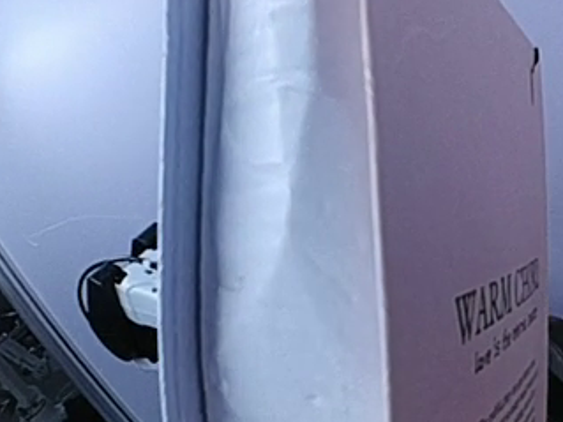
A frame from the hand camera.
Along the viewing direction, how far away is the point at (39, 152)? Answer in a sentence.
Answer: From the lens, the point at (39, 152) is about 32.4 inches away.
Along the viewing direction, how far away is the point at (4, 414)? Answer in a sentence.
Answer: From the lens, the point at (4, 414) is about 145.3 inches away.
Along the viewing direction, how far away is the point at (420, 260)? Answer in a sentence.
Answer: From the lens, the point at (420, 260) is about 3.6 inches away.
